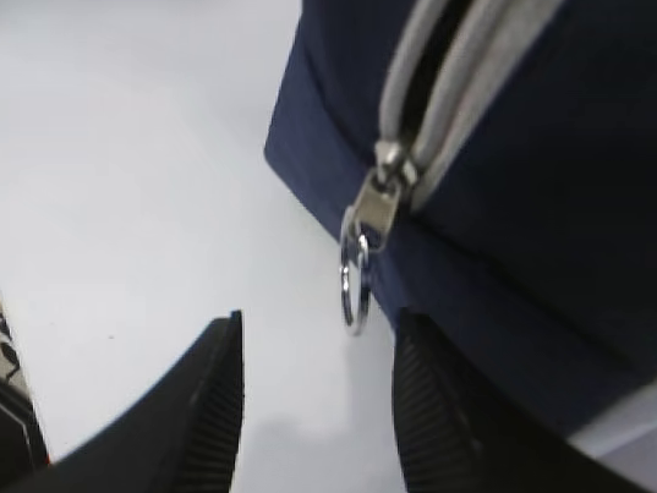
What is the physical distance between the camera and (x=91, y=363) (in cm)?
19.5

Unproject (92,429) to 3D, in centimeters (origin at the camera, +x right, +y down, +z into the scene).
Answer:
(-7.2, 5.6, 18.6)

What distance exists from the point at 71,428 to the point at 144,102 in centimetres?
12.9

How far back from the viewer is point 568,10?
69mm

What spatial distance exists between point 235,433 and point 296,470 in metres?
0.082

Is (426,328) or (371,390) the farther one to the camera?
(371,390)

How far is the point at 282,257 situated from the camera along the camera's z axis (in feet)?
0.720

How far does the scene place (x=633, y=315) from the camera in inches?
3.70

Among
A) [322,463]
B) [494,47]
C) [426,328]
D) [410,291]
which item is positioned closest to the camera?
[494,47]

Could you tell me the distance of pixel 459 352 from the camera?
0.100 metres

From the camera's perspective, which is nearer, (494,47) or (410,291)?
(494,47)

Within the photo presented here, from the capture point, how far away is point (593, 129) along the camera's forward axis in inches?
3.04

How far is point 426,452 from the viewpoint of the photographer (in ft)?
0.322

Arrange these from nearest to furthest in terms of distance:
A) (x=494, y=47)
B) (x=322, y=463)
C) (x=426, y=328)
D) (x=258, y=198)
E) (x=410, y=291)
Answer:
(x=494, y=47), (x=426, y=328), (x=410, y=291), (x=322, y=463), (x=258, y=198)

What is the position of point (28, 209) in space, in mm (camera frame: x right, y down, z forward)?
(-109, -13, 218)

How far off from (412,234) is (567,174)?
4.6 cm

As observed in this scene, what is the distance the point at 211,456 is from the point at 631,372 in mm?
71

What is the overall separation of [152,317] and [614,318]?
15.0 centimetres

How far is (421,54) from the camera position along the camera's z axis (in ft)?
0.299

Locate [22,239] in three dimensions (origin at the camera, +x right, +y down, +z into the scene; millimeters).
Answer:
(-108, -3, 213)

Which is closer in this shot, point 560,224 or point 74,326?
point 560,224

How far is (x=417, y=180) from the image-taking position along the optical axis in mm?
108

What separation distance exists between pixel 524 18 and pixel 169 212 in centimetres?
17.2
